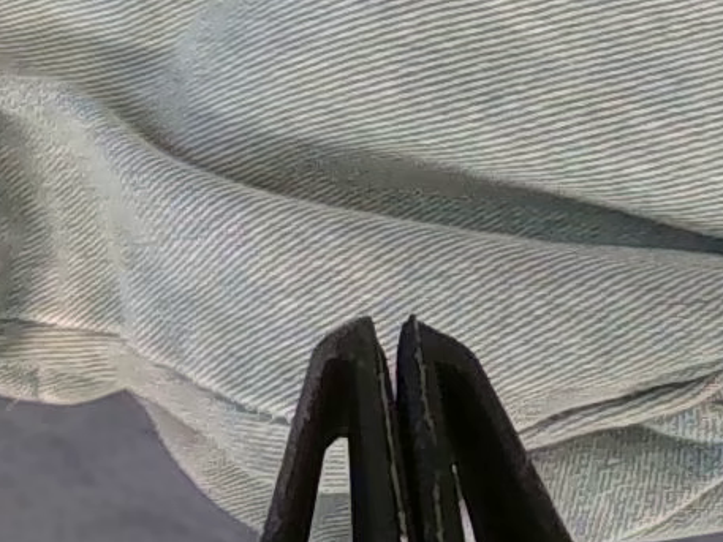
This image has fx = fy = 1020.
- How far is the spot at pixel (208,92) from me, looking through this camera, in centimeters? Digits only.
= 19
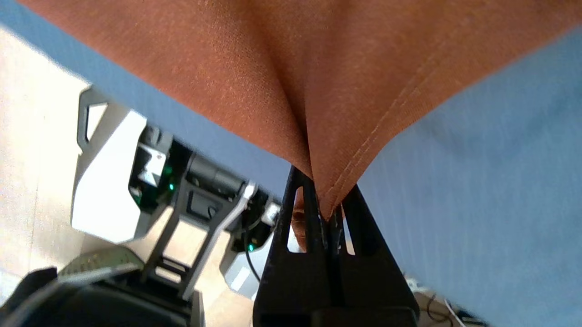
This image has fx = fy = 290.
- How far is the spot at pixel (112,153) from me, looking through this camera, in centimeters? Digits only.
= 64
